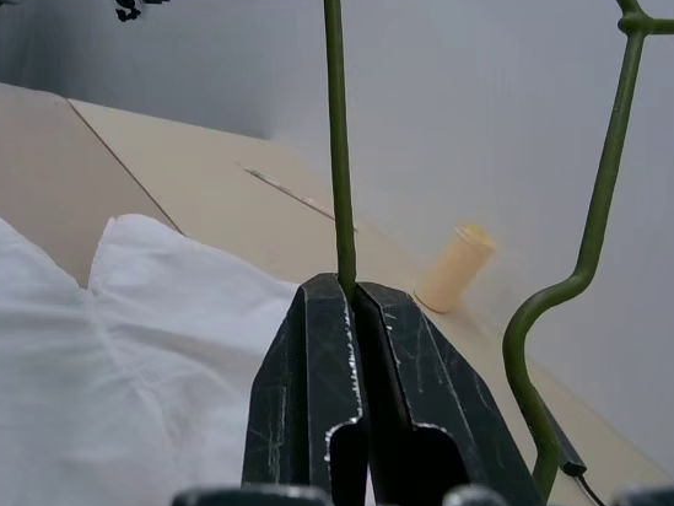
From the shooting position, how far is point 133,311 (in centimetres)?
31.2

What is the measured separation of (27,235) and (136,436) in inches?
7.99

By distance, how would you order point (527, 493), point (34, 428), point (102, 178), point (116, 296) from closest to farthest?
point (527, 493) < point (34, 428) < point (116, 296) < point (102, 178)

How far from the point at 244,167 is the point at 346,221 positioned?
0.610m

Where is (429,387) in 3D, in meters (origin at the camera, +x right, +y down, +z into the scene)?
(0.012, 0.017, 0.063)

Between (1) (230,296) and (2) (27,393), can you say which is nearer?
(2) (27,393)

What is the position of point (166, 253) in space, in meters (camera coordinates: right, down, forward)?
(-0.130, 0.000, 0.363)

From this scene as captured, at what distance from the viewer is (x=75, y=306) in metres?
0.296

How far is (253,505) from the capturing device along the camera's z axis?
0.155ft

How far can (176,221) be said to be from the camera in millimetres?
470

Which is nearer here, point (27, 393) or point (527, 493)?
point (527, 493)

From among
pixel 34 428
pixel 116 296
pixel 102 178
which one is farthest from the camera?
pixel 102 178

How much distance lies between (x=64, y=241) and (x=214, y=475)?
231mm

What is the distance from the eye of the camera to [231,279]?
383 millimetres

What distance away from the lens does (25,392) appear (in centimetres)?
23.6

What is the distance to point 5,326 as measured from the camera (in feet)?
0.861

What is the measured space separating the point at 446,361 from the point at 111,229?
0.352 meters

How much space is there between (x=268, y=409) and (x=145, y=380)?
0.240m

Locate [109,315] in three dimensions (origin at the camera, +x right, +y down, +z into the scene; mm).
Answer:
(-144, 39, 300)

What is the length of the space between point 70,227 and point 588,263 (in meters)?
0.396

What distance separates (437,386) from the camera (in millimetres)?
63

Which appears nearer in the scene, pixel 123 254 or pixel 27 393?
pixel 27 393

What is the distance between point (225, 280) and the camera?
379 millimetres
